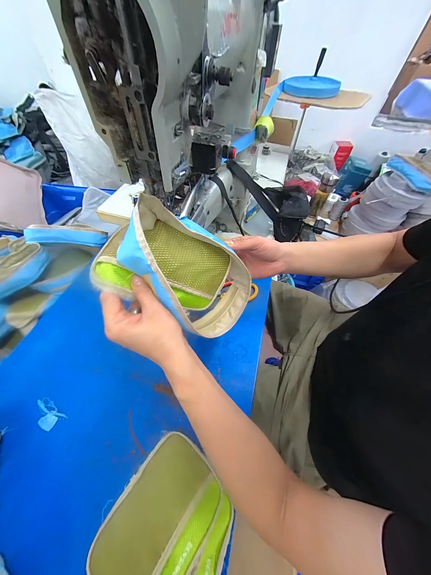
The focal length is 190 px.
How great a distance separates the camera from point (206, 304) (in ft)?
1.09

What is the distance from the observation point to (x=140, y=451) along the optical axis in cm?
34.5

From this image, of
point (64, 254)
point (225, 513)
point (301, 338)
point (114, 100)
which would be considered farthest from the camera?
point (64, 254)

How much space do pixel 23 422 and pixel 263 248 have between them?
1.884ft

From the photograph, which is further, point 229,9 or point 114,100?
point 229,9

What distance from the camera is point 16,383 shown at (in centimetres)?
41.9

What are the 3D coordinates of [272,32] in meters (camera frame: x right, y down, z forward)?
(0.114, -0.512, 0.387)

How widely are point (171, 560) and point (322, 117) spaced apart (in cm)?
161.2

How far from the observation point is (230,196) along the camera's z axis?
18.98 inches

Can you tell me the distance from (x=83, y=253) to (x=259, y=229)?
60.1cm

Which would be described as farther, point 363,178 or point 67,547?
point 363,178

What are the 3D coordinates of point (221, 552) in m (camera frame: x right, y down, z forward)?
(0.008, 0.378, 0.275)

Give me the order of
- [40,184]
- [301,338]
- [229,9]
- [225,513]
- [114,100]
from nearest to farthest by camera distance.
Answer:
[114,100]
[229,9]
[225,513]
[301,338]
[40,184]

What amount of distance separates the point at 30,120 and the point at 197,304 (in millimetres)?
1689

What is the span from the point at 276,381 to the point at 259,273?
0.917 feet

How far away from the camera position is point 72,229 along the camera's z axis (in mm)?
564

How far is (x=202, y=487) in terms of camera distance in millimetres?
292

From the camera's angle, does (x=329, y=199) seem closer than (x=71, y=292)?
No

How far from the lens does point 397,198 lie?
73.2cm

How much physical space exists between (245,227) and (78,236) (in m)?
0.49

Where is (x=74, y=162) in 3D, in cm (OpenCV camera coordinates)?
(-77.9, -69.0, 106.4)

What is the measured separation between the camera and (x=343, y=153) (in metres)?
1.06

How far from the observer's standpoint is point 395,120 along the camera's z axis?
103.0 centimetres
